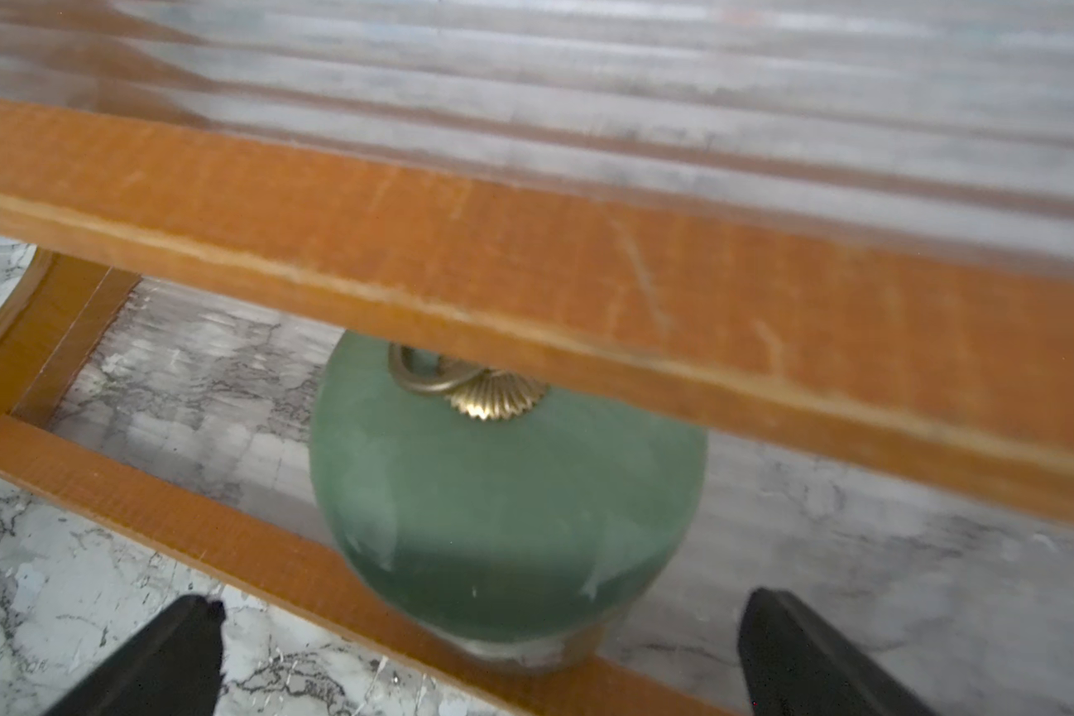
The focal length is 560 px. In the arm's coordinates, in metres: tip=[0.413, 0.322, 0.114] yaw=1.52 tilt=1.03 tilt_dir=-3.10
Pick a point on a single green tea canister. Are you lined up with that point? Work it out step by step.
Single green tea canister: pixel (504, 499)
Going straight down, the gripper lands at: (497, 634)
Error right in the image ≈ 0.003 m
Error up in the image ≈ 0.019 m
Image right, in the arm's axes = (cos(yaw), sin(yaw)) = (cos(1.52), sin(1.52)) = (0.051, 0.999)
Image up, in the arm's axes = (-sin(yaw), cos(yaw)) = (-0.999, 0.051)
Move = error right × image right + error up × image up = 0.003 × (0.051, 0.999) + 0.019 × (-0.999, 0.051) = (-0.019, 0.004) m
Goal = tip + move = (0.413, 0.322) + (-0.019, 0.004) = (0.394, 0.326) m
Distance to move = √((-0.019)² + 0.004²) = 0.019 m
Lined up (within 0.02 m)? 0.019 < 0.02, so yes
